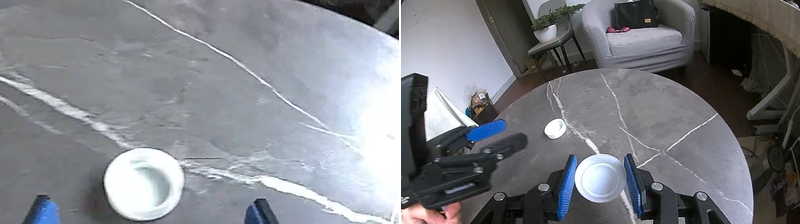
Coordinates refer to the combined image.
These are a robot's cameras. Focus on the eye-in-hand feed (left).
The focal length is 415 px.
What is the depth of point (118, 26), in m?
0.253
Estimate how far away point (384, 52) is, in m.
0.246
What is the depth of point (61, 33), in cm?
24.8
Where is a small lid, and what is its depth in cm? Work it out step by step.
Pixel: (143, 184)
Edge pixels: (103, 184), (184, 184)
Apparent size = 184 - 103 = 81 px
True size ≈ 3.4 cm
Depth = focal length * true size / apparent size = 415 * 3.4 / 81 = 17.4 cm
